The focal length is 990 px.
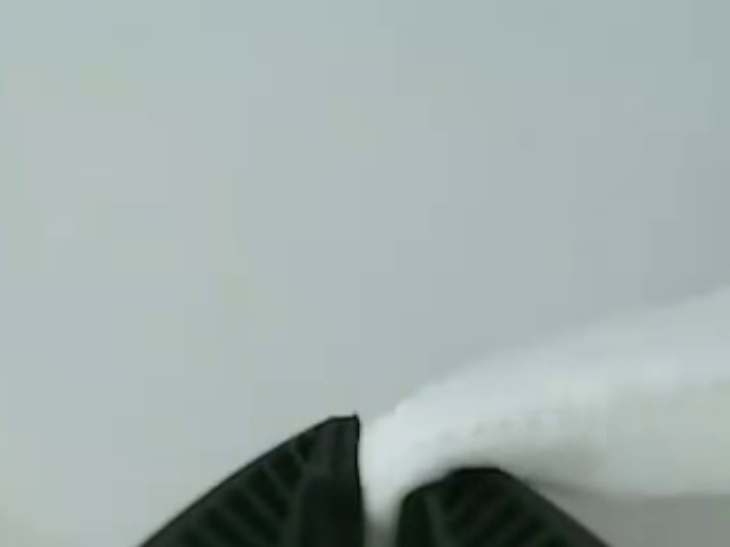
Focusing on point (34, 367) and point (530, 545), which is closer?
point (530, 545)

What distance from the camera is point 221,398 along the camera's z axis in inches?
21.51

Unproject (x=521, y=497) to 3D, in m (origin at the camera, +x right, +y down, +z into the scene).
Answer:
(0.018, 0.026, 0.113)

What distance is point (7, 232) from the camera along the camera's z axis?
0.513m

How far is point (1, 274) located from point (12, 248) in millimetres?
17

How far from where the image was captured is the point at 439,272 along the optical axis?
0.507 metres

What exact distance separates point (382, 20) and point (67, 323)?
9.00 inches

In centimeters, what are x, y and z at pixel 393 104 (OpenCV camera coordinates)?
(1.4, -8.1, 47.6)

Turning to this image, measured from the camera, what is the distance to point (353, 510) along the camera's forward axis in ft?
0.401

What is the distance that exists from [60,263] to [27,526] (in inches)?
6.92

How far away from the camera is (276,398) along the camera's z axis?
1.779ft

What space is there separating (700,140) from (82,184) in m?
0.304

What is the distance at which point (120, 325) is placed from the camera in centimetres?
53.1

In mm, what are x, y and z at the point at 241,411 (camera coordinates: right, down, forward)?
(-67, 75, 548)

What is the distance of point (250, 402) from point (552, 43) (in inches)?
9.74

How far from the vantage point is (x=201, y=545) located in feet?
0.342

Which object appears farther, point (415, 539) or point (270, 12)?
point (270, 12)

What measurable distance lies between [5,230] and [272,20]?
174 millimetres

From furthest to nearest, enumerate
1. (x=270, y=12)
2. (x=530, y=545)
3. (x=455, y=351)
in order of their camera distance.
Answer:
(x=455, y=351), (x=270, y=12), (x=530, y=545)

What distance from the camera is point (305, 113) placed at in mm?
480

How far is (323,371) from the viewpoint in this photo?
533 mm

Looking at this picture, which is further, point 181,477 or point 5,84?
point 181,477

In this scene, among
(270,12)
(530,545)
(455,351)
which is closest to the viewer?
(530,545)
